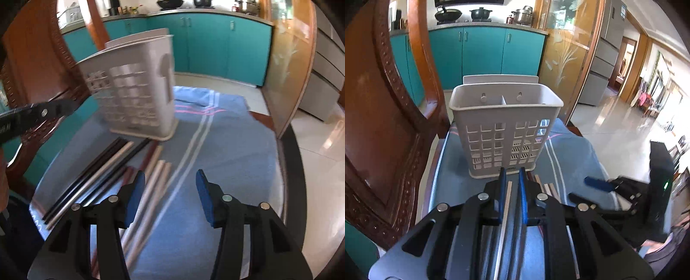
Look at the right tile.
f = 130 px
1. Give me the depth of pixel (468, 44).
around 0.991 meters
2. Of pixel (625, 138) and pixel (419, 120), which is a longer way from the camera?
pixel (625, 138)
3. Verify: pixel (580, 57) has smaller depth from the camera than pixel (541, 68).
yes
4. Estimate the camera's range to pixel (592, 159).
around 0.292 meters
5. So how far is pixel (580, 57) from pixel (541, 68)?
around 0.671 meters
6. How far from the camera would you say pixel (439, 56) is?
around 0.986 meters
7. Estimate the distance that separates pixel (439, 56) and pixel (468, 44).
around 0.312 meters
